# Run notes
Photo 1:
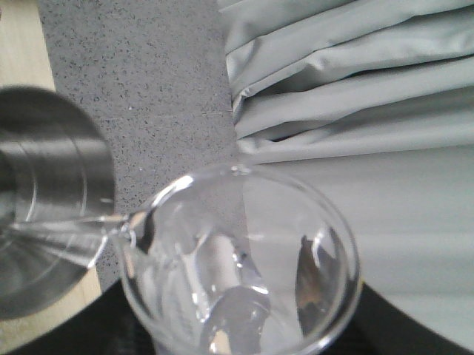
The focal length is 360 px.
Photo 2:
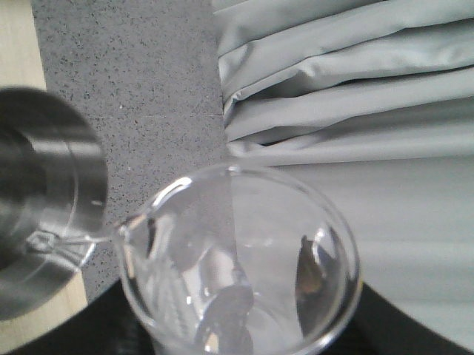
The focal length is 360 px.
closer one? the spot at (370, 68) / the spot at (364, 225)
spot at (370, 68)
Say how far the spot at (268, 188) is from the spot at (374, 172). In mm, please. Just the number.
422
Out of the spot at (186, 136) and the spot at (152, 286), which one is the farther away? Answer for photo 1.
spot at (186, 136)
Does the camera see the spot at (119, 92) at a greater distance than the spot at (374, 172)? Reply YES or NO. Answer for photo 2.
NO.
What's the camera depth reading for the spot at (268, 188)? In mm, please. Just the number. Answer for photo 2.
157
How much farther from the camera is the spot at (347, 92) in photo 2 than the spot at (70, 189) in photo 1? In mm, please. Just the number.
322
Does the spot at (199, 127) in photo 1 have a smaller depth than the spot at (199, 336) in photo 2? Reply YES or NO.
NO.
